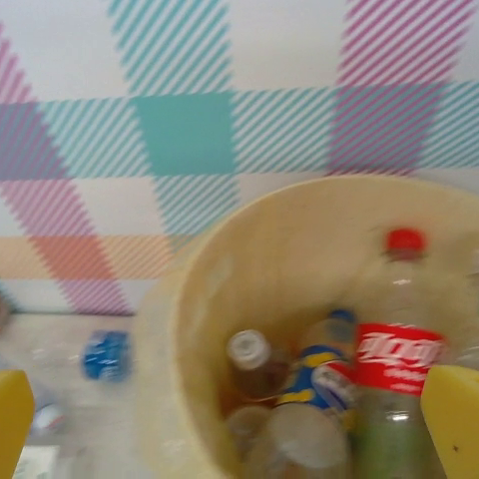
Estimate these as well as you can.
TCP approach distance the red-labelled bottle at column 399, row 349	5.7 inches
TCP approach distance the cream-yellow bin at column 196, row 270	6.3 inches
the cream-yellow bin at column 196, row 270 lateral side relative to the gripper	left
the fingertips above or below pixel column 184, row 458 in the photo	above
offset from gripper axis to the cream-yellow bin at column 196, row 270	0.7 inches left, 2.4 inches down
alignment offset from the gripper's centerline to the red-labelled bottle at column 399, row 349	4.9 inches right, 4.6 inches down
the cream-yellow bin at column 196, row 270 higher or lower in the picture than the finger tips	higher
